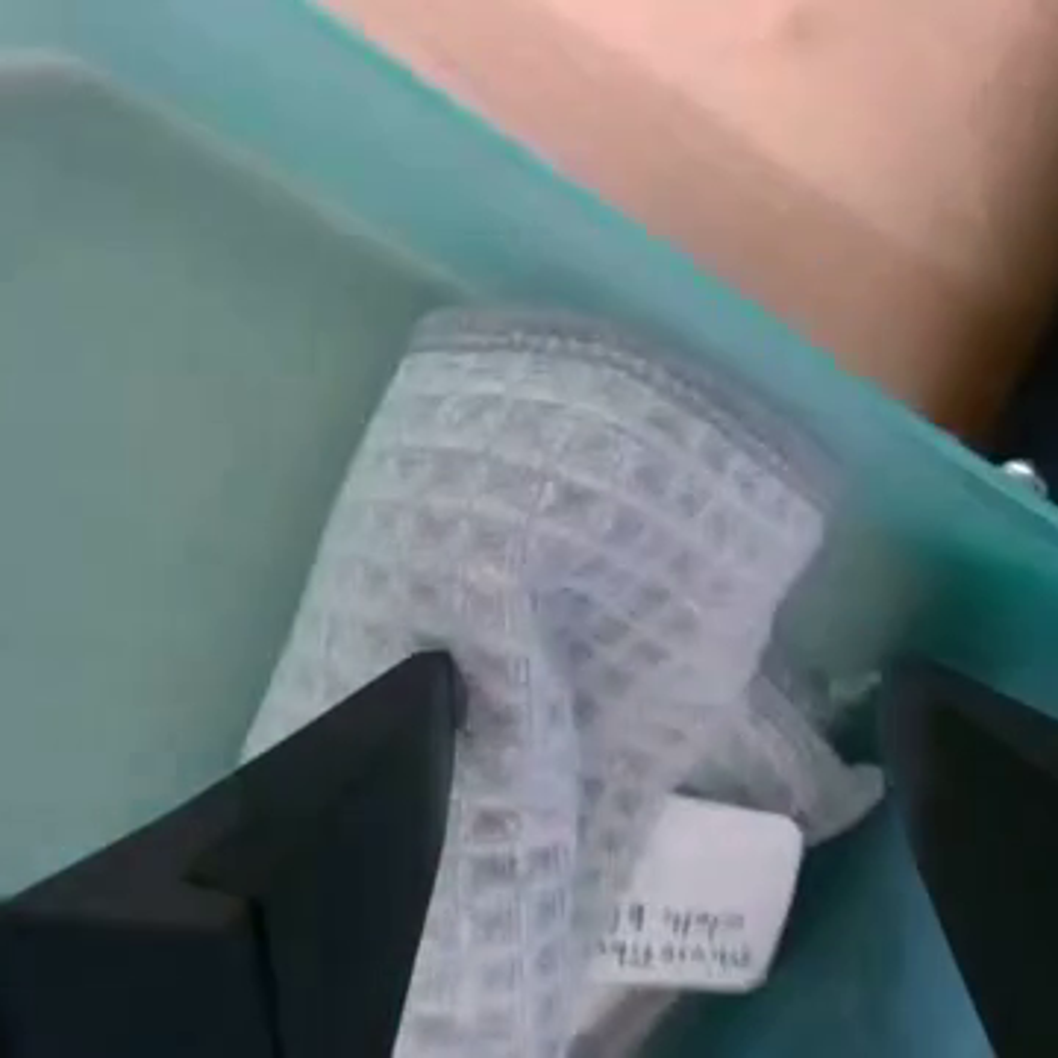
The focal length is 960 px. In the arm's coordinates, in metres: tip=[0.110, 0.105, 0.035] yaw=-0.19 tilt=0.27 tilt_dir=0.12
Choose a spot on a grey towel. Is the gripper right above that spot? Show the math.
Grey towel: pixel (542, 677)
Where the gripper would land: (671, 669)
Offset right in the picture ≈ -0.017 m
Offset up in the picture ≈ 0.003 m
Picture right, in the arm's axes = (cos(yaw), sin(yaw)) = (cos(-0.19), sin(-0.19)) = (0.982, -0.189)
Picture up, in the arm's axes = (-sin(yaw), cos(yaw)) = (0.189, 0.982)
Move = offset right × picture right + offset up × picture up = -0.017 × (0.982, -0.189) + 0.003 × (0.189, 0.982) = (-0.016, 0.006) m
New position = tip + move = (0.110, 0.105) + (-0.016, 0.006) = (0.094, 0.111) m
Distance to move = √((-0.016)² + 0.006²) = 0.017 m
Lined up (within 0.02 m)? 0.017 < 0.02, so yes
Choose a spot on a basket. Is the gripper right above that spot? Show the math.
Basket: pixel (13, 442)
Where the gripper would land: (671, 669)
Offset right in the picture ≈ -0.081 m
Offset up in the picture ≈ 0.024 m
Picture right, in the arm's axes = (cos(yaw), sin(yaw)) = (cos(-0.19), sin(-0.19)) = (0.982, -0.189)
Picture up, in the arm's axes = (-sin(yaw), cos(yaw)) = (0.189, 0.982)
Move = offset right × picture right + offset up × picture up = -0.081 × (0.982, -0.189) + 0.024 × (0.189, 0.982) = (-0.075, 0.039) m
New position = tip + move = (0.110, 0.105) + (-0.075, 0.039) = (0.035, 0.144) m
Distance to move = √((-0.075)² + 0.039²) = 0.085 m
Lined up (within 0.02 m)? 0.085 ≥ 0.02, so no
